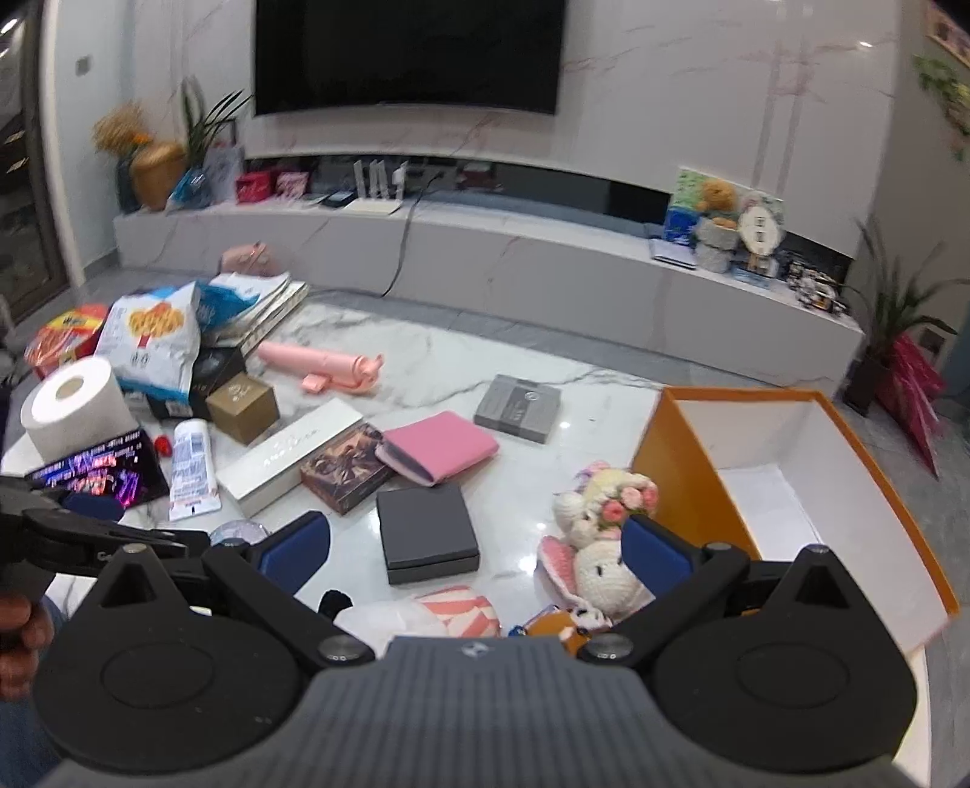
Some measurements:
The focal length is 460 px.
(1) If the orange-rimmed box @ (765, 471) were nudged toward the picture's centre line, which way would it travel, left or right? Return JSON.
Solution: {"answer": "left"}
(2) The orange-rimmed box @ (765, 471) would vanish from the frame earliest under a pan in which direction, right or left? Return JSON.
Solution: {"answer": "left"}
